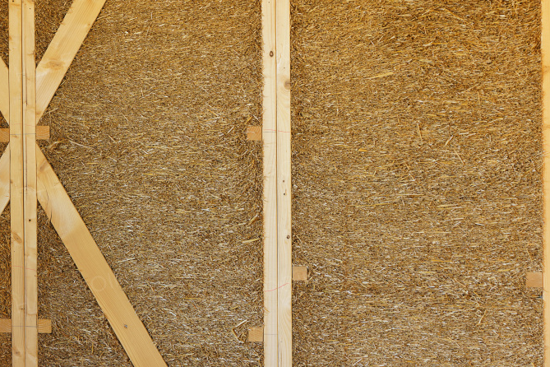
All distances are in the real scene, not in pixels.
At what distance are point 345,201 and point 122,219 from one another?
34.7 inches

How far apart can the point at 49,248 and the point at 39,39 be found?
857mm

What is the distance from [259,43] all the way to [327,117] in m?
0.39

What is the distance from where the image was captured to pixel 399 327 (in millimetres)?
2110

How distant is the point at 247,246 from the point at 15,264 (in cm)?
96

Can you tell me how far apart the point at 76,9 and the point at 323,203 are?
125 centimetres

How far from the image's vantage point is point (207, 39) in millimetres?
1999

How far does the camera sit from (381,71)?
6.68ft

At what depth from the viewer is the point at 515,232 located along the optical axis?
6.91ft

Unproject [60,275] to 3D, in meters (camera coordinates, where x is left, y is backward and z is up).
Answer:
(0.87, -2.06, -0.37)

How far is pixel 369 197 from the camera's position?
81.7 inches

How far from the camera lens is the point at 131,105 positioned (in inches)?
79.2

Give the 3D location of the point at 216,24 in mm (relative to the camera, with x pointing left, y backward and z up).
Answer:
(230, -1993, 627)

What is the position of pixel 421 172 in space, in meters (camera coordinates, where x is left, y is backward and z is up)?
(-0.54, -2.07, 0.05)

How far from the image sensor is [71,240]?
2.04 m

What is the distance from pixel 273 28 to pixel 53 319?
146 cm

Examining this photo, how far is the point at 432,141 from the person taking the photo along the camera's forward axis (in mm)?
2065

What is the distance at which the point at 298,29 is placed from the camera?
2.01 metres
